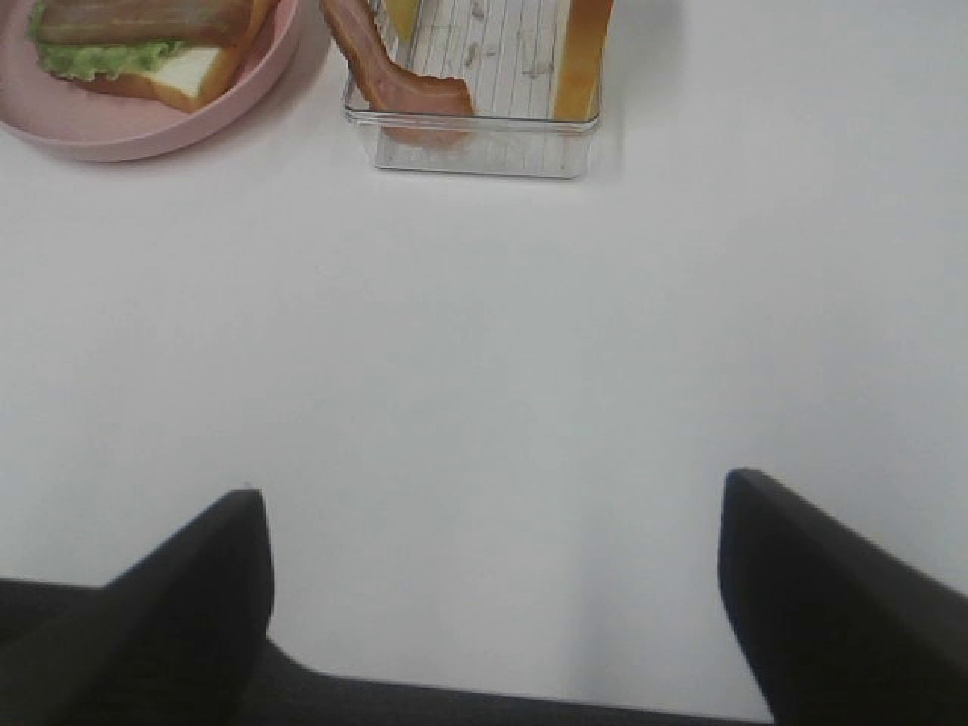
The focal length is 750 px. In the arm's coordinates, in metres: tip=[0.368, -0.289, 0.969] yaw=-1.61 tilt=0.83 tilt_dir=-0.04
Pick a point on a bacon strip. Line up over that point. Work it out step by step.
Bacon strip: at (123, 29)
Spot straight below the gripper: (474, 644)
Error right in the image ≈ -0.202 m
Error up in the image ≈ 0.331 m
Image right, in the arm's axes = (cos(yaw), sin(yaw)) = (cos(-1.61), sin(-1.61)) = (-0.039, -0.999)
Image up, in the arm's axes = (-sin(yaw), cos(yaw)) = (0.999, -0.039)
Move = error right * image right + error up * image up = -0.202 * (-0.039, -0.999) + 0.331 * (0.999, -0.039) = (0.339, 0.189) m
Target = tip + move = (0.368, -0.289) + (0.339, 0.189) = (0.707, -0.100) m
Length of the move = sqrt(0.339^2 + 0.189^2) = 0.388 m
Lined up before the move (within 0.02 m)? 0.388 >= 0.02, so no
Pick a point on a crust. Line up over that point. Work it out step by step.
Crust: at (136, 86)
Spot straight below the gripper: (474, 644)
Error right in the image ≈ -0.194 m
Error up in the image ≈ 0.302 m
Image right, in the arm's axes = (cos(yaw), sin(yaw)) = (cos(-1.61), sin(-1.61)) = (-0.039, -0.999)
Image up, in the arm's axes = (-sin(yaw), cos(yaw)) = (0.999, -0.039)
Move = error right * image right + error up * image up = -0.194 * (-0.039, -0.999) + 0.302 * (0.999, -0.039) = (0.309, 0.182) m
Target = tip + move = (0.368, -0.289) + (0.309, 0.182) = (0.677, -0.107) m
Length of the move = sqrt(0.309^2 + 0.182^2) = 0.359 m
Lined up before the move (within 0.02 m)? 0.359 >= 0.02, so no
